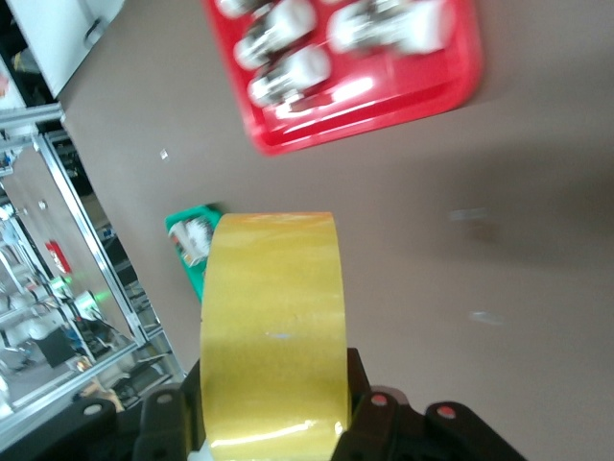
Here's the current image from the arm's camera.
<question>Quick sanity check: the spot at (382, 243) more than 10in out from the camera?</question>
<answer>Yes</answer>
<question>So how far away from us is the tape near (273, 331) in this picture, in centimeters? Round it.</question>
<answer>12cm</answer>
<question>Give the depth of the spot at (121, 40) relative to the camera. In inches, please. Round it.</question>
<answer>30in</answer>
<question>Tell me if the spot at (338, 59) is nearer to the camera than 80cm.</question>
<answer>Yes</answer>
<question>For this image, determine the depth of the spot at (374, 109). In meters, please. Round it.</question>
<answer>0.41m</answer>
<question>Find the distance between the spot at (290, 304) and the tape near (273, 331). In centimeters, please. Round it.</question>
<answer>1cm</answer>
